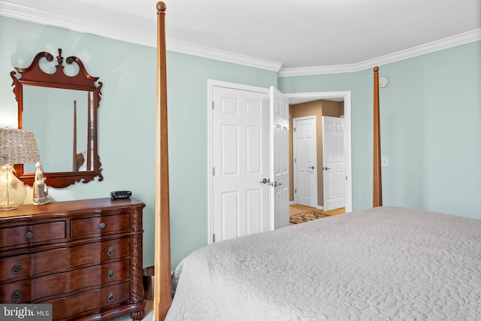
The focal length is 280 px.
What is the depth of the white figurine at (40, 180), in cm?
206.8
